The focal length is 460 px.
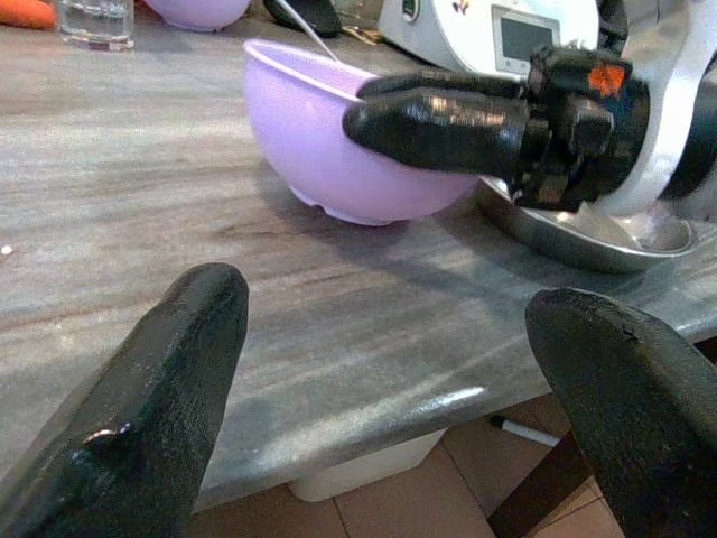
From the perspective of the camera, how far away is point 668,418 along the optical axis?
6.4cm

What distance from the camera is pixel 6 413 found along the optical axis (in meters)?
0.127

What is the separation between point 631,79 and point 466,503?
93.5 centimetres

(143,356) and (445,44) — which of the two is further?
(445,44)

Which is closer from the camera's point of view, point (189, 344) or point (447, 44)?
point (189, 344)

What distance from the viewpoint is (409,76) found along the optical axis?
20.9cm

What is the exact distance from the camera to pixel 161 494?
6.3 cm

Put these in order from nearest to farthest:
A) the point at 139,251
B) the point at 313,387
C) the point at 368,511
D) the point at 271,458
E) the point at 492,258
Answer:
the point at 271,458, the point at 313,387, the point at 139,251, the point at 492,258, the point at 368,511

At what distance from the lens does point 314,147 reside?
18.9 cm

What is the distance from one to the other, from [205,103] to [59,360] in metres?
0.249

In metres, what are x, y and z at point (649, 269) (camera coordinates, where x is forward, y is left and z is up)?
(0.280, -0.177, 0.000)

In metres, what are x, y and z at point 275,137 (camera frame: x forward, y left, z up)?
(0.201, 0.039, 0.058)

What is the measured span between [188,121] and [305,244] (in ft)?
0.498

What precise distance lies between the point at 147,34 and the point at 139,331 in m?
0.480

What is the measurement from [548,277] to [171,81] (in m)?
0.317

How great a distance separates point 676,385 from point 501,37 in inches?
23.87

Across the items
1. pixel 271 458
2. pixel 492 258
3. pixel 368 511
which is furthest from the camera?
pixel 368 511

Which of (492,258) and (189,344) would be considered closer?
(189,344)

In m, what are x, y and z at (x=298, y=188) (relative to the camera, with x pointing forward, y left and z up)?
(0.225, 0.032, 0.039)

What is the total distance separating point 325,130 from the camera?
0.181m

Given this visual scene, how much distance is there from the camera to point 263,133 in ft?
0.681

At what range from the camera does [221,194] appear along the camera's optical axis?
0.791 ft

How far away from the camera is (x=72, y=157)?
0.239 m
